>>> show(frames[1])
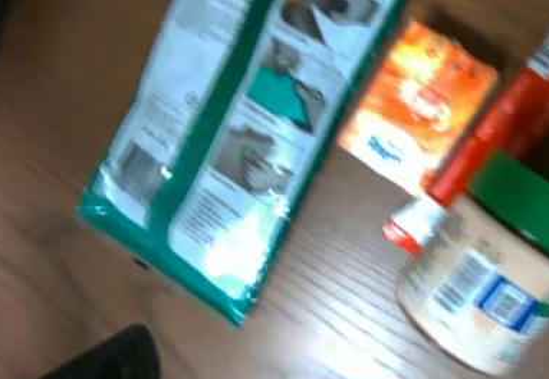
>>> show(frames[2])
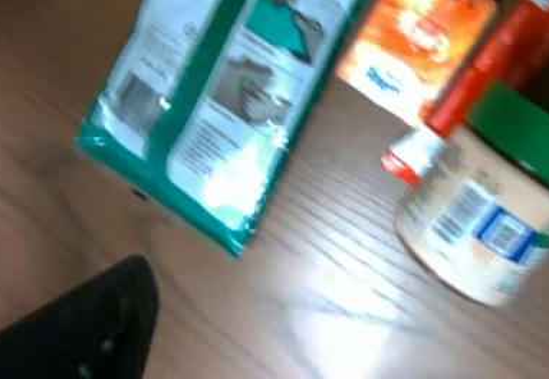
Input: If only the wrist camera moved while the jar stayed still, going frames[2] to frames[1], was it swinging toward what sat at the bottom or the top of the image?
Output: the top
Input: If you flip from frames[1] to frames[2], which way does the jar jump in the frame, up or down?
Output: up
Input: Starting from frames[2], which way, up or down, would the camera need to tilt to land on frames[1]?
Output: up
